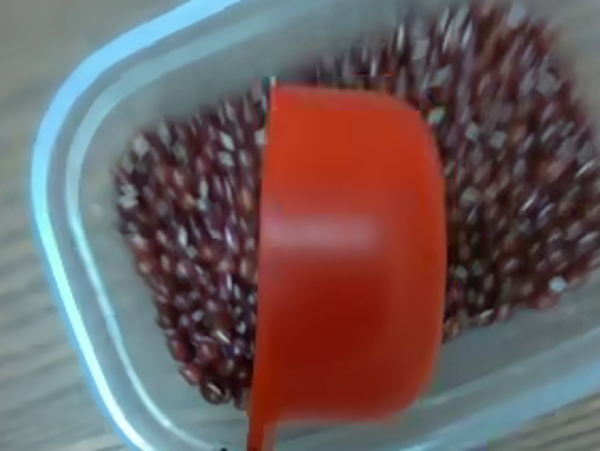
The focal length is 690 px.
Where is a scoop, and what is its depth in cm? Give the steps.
Location: (352, 198)
Edge pixels: (258, 311), (441, 322)
Apparent size = sqrt((441 - 258)^2 + (322 - 311)^2) = 183 px
Actual size: about 2.9 cm
Distance = focal length * actual size / apparent size = 690 * 2.9 / 183 = 10.9 cm
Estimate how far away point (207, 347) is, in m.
0.195
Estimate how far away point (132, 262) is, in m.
0.192
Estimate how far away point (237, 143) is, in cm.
20.1
